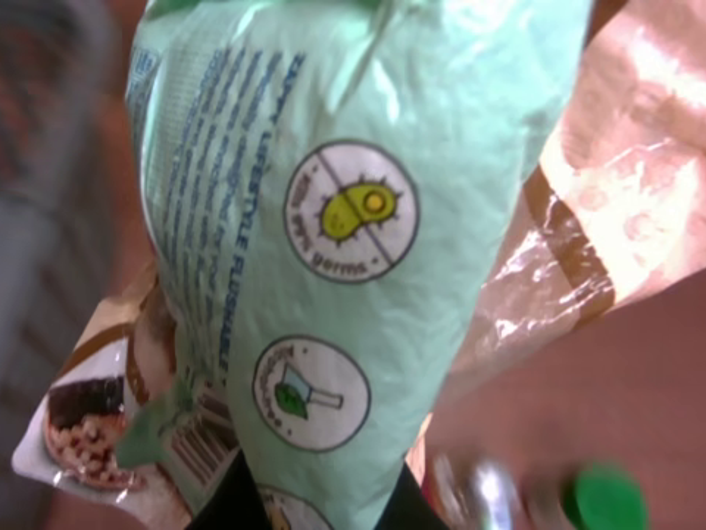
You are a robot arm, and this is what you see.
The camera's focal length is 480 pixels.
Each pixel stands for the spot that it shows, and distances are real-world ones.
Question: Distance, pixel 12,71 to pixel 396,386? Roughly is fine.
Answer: 16 inches.

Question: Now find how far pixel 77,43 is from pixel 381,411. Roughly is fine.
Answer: 12 inches.

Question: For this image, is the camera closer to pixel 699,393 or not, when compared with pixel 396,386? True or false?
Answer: False.

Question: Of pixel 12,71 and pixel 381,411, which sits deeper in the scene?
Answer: Pixel 12,71.

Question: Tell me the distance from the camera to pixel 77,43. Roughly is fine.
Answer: 10 inches.

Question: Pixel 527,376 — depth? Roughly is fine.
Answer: 22 inches.

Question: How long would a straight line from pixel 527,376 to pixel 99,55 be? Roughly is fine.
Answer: 20 inches.

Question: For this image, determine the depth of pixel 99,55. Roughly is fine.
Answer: 10 inches.

